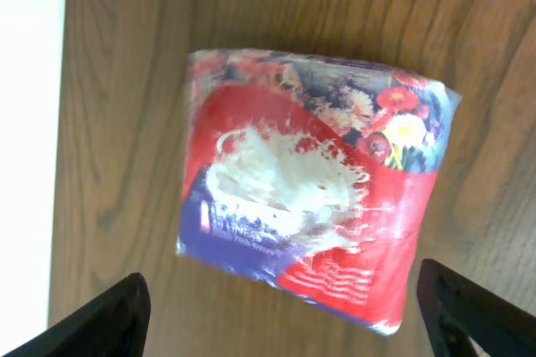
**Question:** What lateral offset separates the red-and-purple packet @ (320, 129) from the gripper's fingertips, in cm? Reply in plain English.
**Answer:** Best guess: 2.0cm right.

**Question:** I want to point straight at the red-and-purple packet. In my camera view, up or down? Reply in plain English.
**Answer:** I'd say up.

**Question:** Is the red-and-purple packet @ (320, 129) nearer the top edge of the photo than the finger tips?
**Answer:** Yes.

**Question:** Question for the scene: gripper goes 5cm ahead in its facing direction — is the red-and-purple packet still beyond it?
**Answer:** yes

